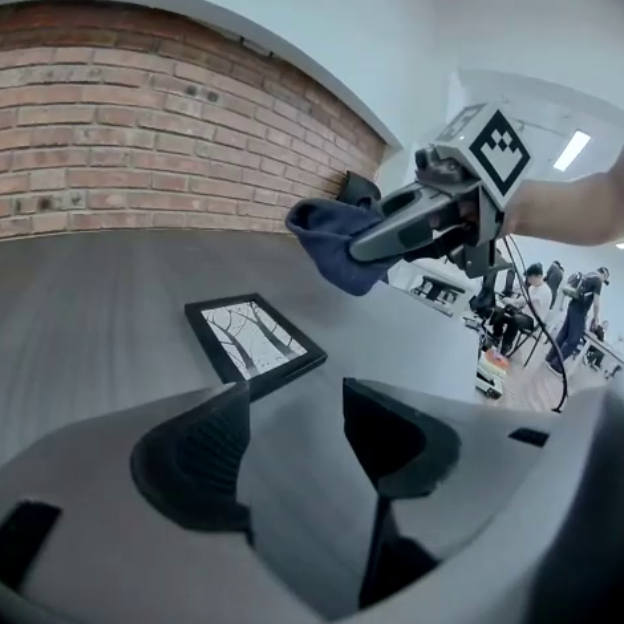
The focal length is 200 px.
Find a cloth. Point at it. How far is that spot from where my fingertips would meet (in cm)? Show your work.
Where the fingertips would meet: at (309, 377), depth ≈ 11.0 cm
Cloth: at (325, 226), depth ≈ 18.1 cm
Ahead = object depth - fingertip depth = 18.1 - 11.0 = 7.1 cm
Right of the fingertips ≈ 2.0 cm
Down from the fingertips ≈ -10.8 cm
Straight-line distance = sqrt(ahead^2 + right^2 + down^2) = sqrt(7.1^2 + 2.0^2 + (-10.8)^2) = 13.1 cm
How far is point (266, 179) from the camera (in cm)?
71.3
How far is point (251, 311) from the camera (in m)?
0.266
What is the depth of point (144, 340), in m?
0.179
